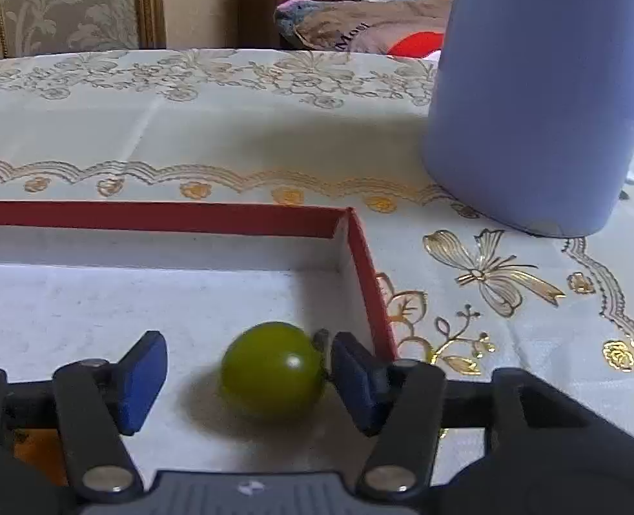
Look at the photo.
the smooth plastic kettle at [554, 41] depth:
8.4 in
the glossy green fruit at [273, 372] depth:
5.7 in
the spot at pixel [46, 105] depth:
13.7 in
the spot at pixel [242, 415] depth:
6.4 in
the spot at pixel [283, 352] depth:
5.8 in
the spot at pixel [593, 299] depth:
8.8 in
